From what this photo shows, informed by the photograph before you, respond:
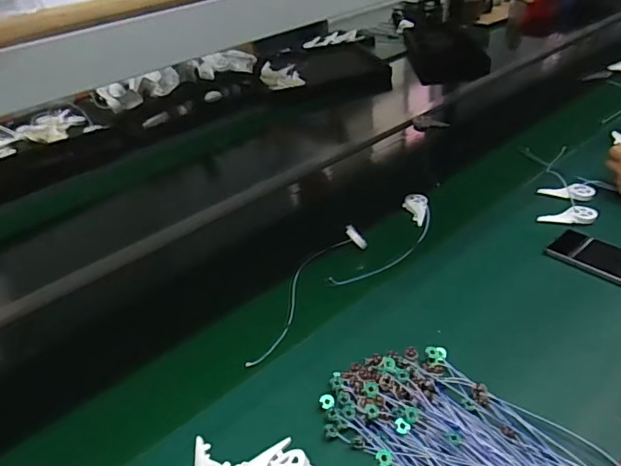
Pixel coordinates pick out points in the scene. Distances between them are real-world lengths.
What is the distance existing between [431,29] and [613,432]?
1.74 metres

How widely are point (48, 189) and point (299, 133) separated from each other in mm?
1318

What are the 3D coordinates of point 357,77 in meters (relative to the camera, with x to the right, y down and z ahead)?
(0.155, -0.493, 1.598)

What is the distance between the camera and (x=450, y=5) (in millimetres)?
1960

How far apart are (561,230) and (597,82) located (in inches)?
30.48

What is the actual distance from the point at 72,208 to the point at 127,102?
0.33m

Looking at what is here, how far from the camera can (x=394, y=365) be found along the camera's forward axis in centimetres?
58.7

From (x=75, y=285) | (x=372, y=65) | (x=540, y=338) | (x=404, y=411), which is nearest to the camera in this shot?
(x=404, y=411)

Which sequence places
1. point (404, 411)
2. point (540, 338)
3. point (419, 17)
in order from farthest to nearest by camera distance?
1. point (419, 17)
2. point (540, 338)
3. point (404, 411)

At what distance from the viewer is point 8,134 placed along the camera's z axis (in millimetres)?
1263

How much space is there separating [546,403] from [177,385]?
0.50 m

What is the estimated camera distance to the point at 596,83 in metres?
1.35

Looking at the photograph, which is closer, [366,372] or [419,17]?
[366,372]

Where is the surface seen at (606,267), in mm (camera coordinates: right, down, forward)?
(463, 56, 727)

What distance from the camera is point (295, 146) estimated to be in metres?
2.31

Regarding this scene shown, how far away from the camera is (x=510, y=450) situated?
48.3cm

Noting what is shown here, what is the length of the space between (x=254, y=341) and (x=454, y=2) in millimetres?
1772

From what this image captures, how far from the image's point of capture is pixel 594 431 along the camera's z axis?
0.54 m

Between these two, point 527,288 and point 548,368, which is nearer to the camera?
point 548,368

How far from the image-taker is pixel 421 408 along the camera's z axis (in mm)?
540

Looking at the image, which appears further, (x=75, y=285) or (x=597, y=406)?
(x=75, y=285)

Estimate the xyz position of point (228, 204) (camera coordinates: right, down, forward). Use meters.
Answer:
(-0.179, -0.057, 1.081)

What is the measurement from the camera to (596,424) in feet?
1.81
